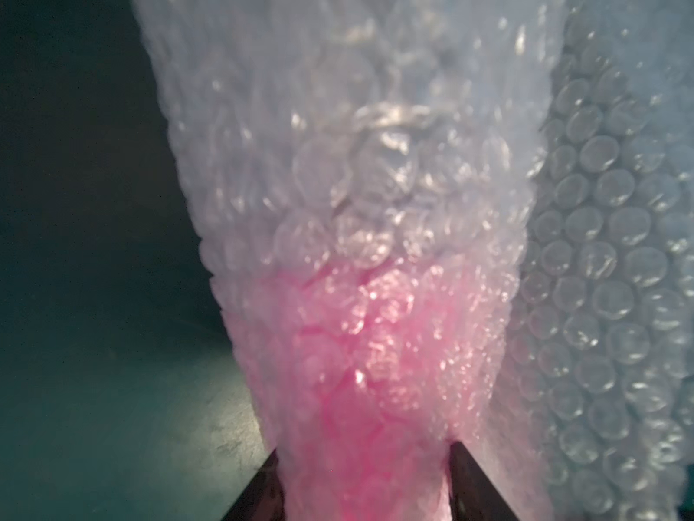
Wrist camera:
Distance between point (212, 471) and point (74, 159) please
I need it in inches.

Approx. 5.5in

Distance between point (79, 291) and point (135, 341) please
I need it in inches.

Approx. 1.1in

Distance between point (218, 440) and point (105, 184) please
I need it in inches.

Approx. 4.6in

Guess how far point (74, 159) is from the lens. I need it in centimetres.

Approx. 12.4cm

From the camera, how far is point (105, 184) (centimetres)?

Approx. 12.6cm

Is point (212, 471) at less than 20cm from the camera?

Yes

